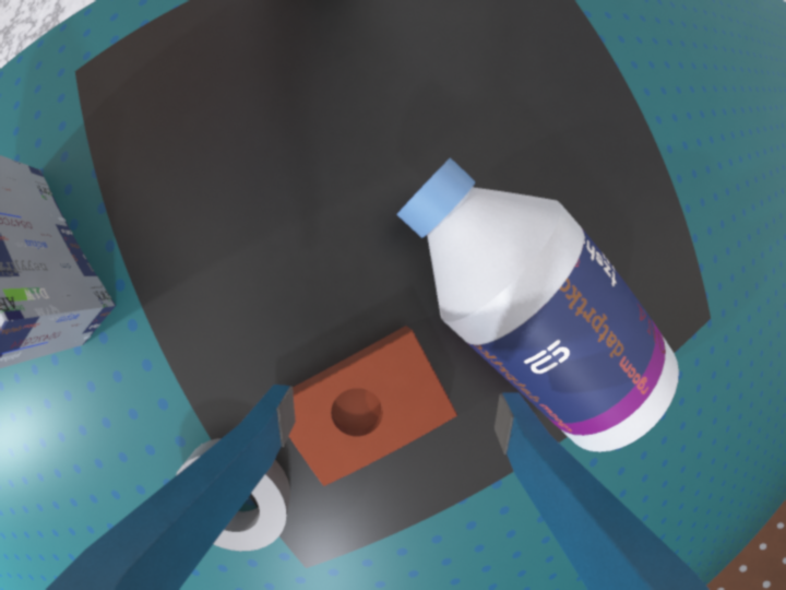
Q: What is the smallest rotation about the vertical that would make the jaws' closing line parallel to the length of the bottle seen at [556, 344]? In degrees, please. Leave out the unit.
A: 40
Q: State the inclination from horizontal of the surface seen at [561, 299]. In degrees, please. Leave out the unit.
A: 9
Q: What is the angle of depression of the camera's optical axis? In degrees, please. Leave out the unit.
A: 82
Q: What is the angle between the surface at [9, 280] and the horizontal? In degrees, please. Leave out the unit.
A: 90
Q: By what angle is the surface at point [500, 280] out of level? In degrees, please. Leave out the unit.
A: 45
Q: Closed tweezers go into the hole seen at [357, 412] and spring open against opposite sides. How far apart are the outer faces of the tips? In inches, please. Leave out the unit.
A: 1
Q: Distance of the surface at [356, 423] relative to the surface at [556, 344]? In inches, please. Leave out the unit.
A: 4
